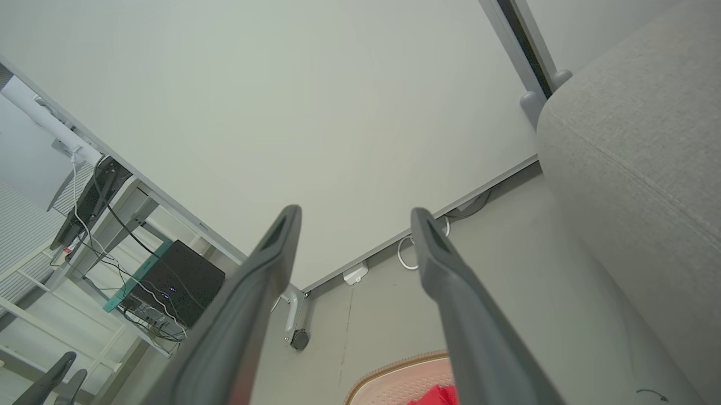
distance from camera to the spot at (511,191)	79 cm
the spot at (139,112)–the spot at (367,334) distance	86 cm
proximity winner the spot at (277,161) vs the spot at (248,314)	The spot at (248,314)
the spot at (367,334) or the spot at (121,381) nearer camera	The spot at (367,334)
